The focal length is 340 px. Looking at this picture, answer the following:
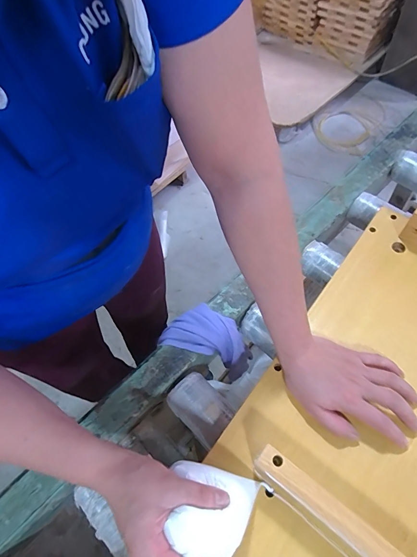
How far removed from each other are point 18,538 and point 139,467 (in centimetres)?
21.7

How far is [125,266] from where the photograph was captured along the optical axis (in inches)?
17.31

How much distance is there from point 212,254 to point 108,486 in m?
1.18

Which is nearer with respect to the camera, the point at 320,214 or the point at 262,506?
the point at 262,506

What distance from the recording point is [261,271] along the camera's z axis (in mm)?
334

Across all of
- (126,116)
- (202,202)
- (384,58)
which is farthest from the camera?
(384,58)

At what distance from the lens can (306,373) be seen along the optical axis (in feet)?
1.24

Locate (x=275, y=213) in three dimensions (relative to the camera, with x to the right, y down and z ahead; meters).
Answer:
(0.060, -0.058, 0.299)

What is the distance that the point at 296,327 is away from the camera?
0.37m

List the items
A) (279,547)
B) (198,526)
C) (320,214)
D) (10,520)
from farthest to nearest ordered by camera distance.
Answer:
(320,214)
(10,520)
(279,547)
(198,526)

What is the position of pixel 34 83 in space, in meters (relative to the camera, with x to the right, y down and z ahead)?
(-0.096, -0.107, 0.185)

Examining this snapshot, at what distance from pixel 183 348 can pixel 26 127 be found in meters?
0.35

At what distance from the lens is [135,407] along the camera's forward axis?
442mm

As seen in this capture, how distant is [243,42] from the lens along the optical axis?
23.0 centimetres

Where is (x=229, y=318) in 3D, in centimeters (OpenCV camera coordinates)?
(3.1, 5.8, 49.5)

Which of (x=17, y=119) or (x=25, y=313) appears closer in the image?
(x=17, y=119)

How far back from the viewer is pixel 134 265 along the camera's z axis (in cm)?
46.5

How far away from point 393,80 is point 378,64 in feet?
0.40

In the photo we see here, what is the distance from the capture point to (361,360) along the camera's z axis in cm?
39.8

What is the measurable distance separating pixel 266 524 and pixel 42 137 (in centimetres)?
39.8

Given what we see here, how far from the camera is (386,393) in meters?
0.37

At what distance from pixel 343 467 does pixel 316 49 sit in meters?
2.11

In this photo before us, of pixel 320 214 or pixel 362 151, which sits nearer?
pixel 320 214
